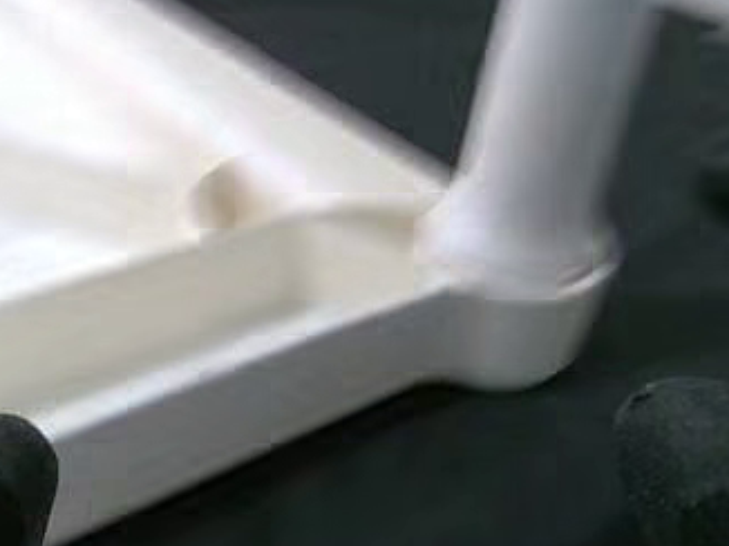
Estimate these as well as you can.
What depth would a depth sensor at the camera report for point (112, 432)? Tell me briefly.
Estimated at 196 millimeters.
What depth would a depth sensor at the camera report for point (607, 16)? Tell me briefly.
Estimated at 230 millimeters.
What depth would a depth sensor at the camera report for point (660, 435)? Tell me briefly.
Estimated at 94 millimeters.
What depth would a depth sensor at the camera report for point (414, 307)? Tell me briefly.
Estimated at 247 millimeters.
